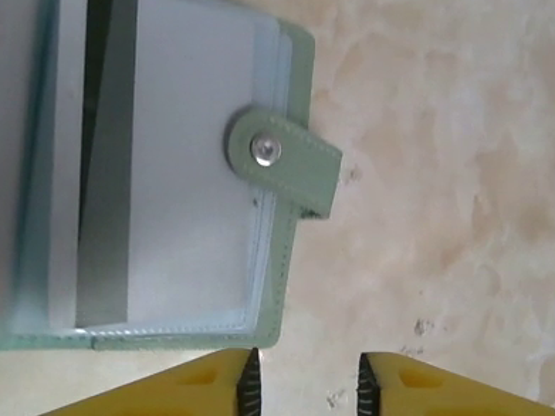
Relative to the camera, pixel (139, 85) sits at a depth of 0.147 m.
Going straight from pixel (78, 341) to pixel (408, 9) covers 0.166 m.
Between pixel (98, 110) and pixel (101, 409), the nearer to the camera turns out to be pixel (101, 409).
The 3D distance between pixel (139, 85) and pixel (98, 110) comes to 0.013 m.
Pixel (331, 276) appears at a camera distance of 0.197 m.
